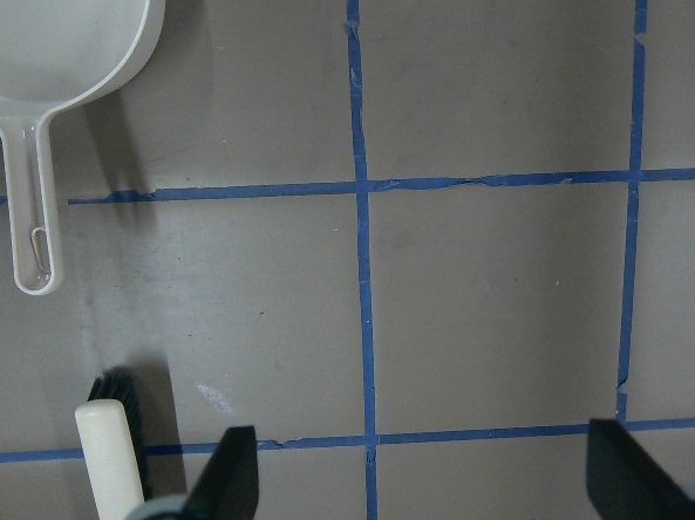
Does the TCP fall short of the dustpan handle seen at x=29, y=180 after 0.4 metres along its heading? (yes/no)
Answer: No.
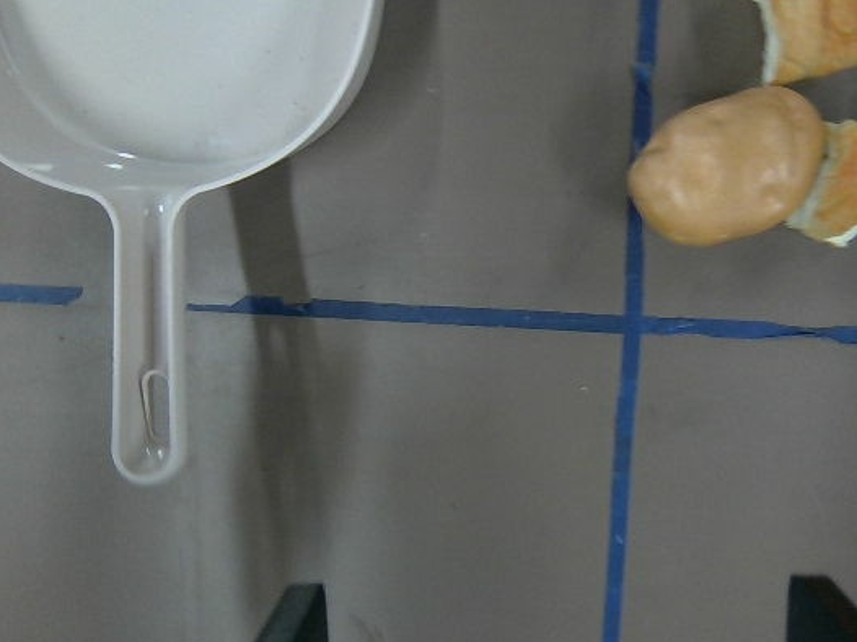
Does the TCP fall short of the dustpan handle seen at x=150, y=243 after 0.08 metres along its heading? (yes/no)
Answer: Yes.
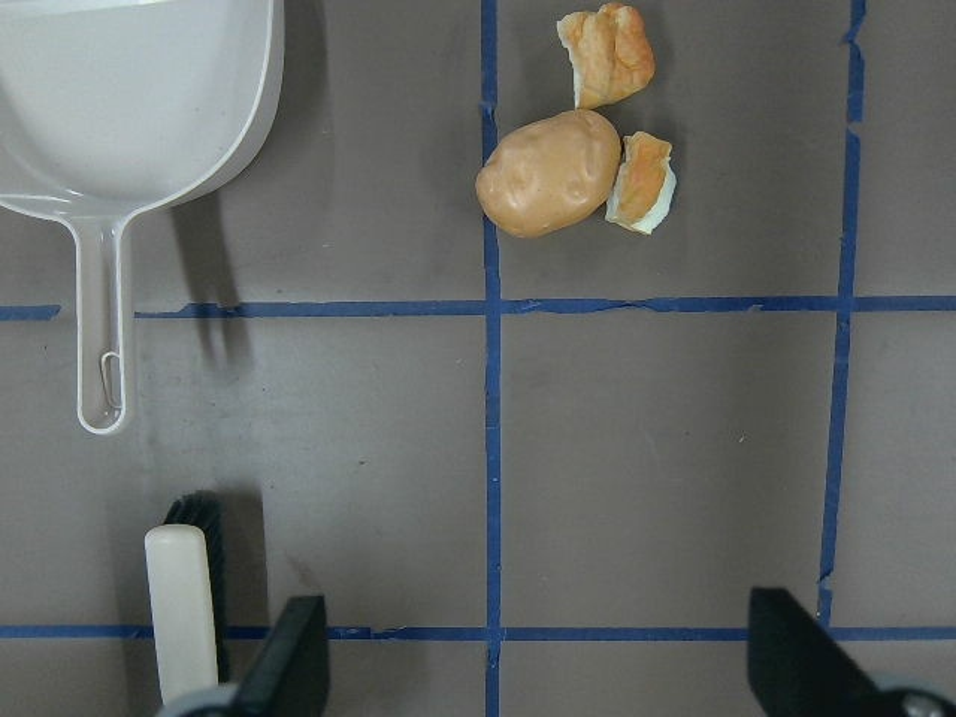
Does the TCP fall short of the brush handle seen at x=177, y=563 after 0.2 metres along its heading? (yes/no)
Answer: Yes.
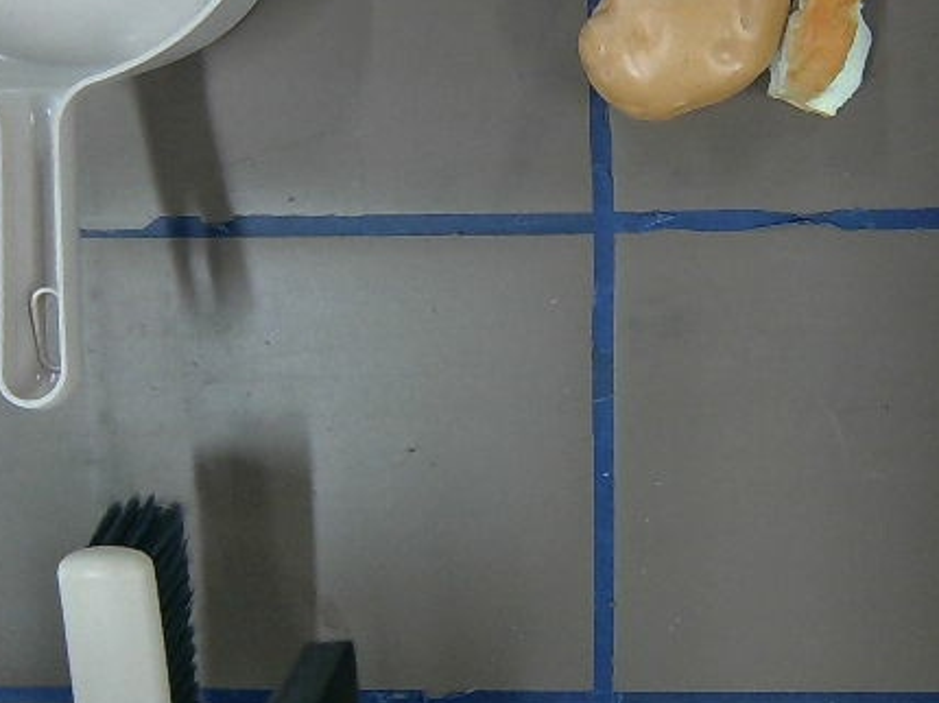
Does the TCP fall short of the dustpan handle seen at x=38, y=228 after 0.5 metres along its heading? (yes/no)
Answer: No.
